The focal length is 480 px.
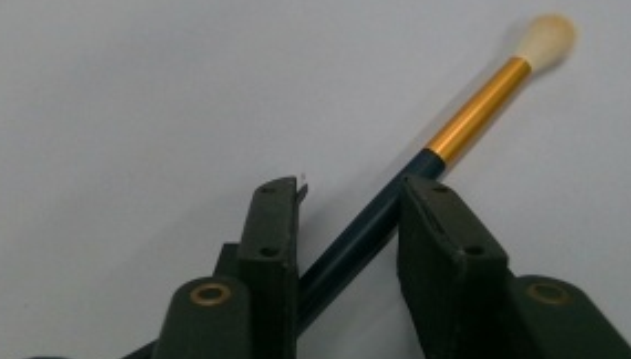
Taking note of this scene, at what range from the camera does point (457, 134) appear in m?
0.12

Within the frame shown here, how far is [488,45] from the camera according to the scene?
0.13 meters

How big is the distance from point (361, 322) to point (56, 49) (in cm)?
11.0

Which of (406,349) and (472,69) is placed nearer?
(406,349)

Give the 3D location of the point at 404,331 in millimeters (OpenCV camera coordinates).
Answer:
(19, 33, 104)

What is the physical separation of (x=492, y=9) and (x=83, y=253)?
12.4 centimetres

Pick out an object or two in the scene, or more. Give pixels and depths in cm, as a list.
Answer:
- small brush (477, 107): 11.8 cm

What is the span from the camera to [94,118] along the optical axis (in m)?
0.12

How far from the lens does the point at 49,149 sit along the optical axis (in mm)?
121

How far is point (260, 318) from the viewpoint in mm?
72

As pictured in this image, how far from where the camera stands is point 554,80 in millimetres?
126

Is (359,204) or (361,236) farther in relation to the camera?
(359,204)

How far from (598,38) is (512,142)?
0.04 m

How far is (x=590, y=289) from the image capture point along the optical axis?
10.7 centimetres

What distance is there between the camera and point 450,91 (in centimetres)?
12.5

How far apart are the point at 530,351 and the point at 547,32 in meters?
0.09

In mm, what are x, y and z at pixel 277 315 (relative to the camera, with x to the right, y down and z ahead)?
(-6, 20, 72)
